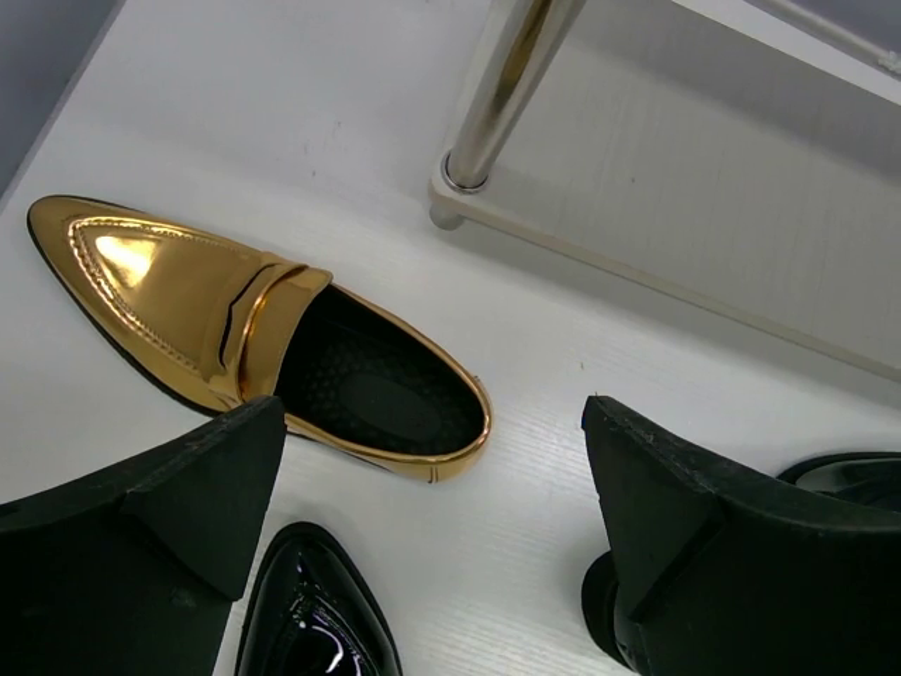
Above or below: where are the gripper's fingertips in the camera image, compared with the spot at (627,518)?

above

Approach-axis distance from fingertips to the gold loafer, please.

4.3 inches

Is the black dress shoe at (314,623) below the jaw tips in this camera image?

yes

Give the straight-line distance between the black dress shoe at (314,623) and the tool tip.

8.0 inches

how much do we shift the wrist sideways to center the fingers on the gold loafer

4.4 inches to the left

